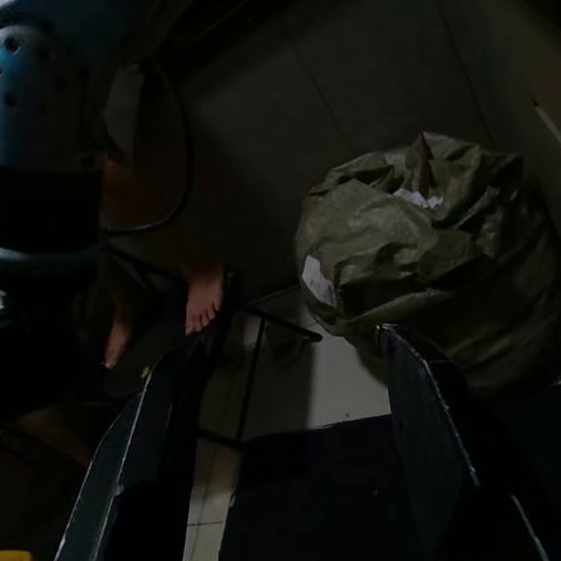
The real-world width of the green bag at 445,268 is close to 18.7 in.
